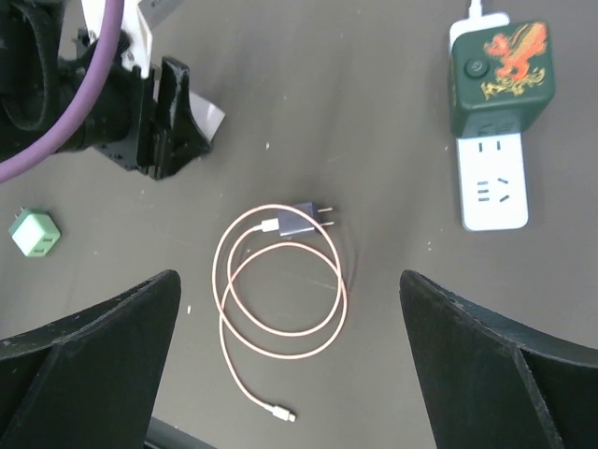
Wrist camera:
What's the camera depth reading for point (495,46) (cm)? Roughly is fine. 23 centimetres
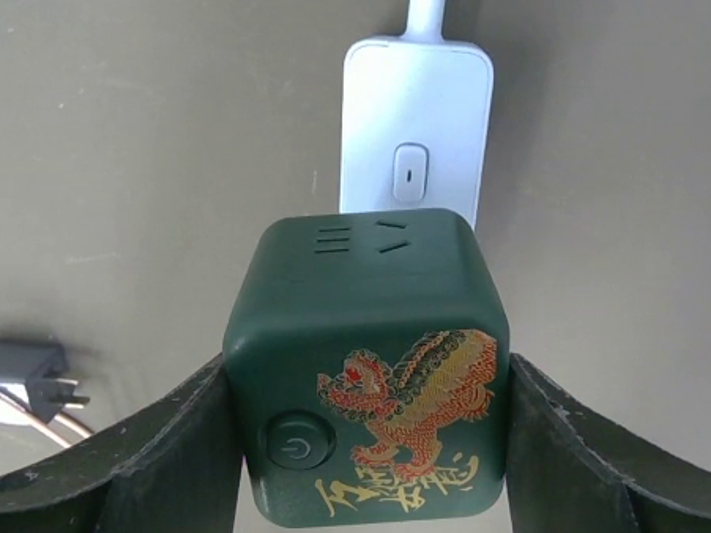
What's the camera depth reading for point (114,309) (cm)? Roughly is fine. 27 centimetres
